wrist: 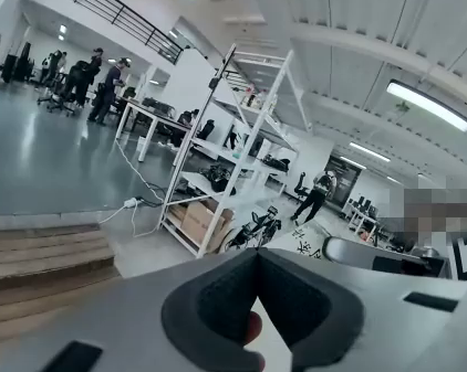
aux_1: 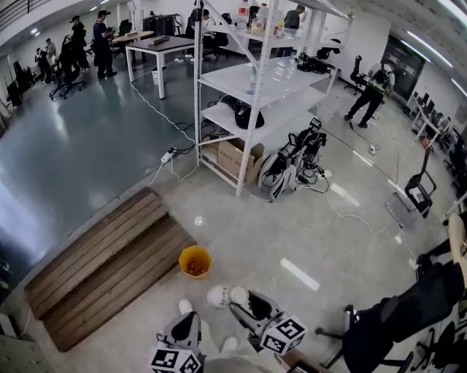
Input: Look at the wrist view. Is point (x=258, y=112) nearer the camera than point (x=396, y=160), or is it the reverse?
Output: Point (x=258, y=112)
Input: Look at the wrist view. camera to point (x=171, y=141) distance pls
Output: 449 centimetres
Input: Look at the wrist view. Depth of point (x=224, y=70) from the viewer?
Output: 131 centimetres
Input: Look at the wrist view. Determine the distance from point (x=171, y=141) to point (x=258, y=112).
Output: 386 centimetres
